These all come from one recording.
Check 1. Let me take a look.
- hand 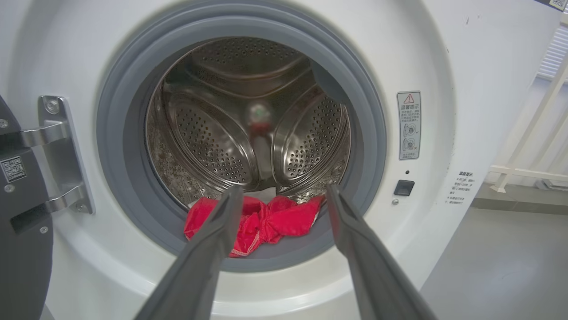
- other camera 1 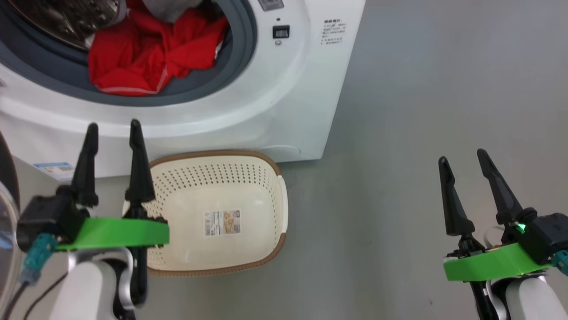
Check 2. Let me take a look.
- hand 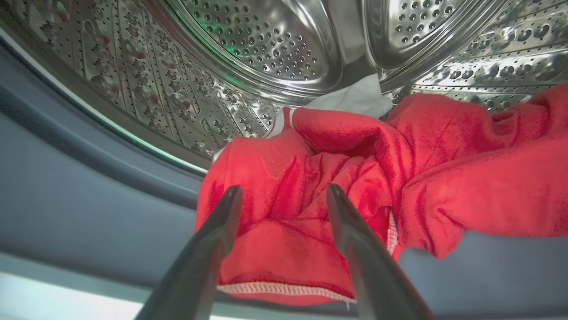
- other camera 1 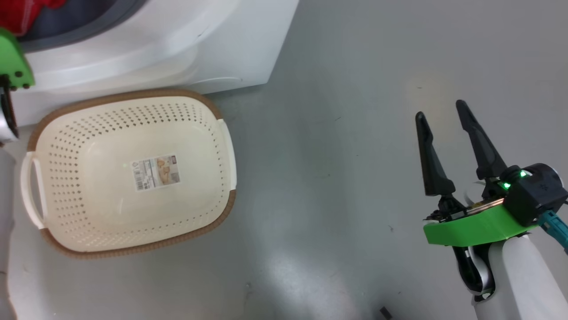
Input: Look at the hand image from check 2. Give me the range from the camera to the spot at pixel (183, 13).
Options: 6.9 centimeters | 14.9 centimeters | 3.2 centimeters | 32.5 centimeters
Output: 32.5 centimeters
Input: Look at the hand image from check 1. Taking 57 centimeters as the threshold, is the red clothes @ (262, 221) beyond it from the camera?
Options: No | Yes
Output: No
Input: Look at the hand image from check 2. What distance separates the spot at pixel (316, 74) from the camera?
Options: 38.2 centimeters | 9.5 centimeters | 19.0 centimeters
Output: 38.2 centimeters
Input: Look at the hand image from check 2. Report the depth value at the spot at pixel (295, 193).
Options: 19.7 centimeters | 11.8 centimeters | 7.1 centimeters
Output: 11.8 centimeters
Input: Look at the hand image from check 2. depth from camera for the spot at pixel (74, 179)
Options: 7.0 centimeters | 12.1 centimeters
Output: 12.1 centimeters
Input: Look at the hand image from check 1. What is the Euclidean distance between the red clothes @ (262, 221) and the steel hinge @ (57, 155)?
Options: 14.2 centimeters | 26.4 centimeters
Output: 26.4 centimeters
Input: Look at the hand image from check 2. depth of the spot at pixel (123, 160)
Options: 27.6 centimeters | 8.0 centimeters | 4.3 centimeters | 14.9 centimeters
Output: 14.9 centimeters
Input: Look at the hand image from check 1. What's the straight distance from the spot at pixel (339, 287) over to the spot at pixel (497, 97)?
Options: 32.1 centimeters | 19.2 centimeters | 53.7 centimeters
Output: 32.1 centimeters
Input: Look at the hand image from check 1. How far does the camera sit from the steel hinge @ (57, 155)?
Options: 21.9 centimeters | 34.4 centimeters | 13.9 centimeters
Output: 21.9 centimeters
